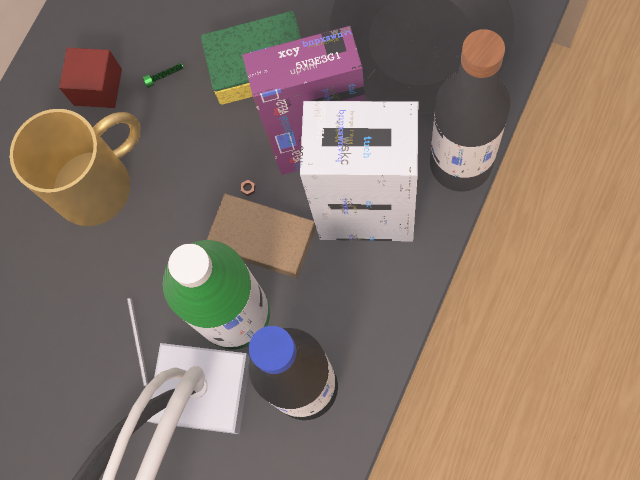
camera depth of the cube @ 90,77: 872 mm
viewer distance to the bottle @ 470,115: 704 mm
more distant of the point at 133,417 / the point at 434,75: the point at 434,75
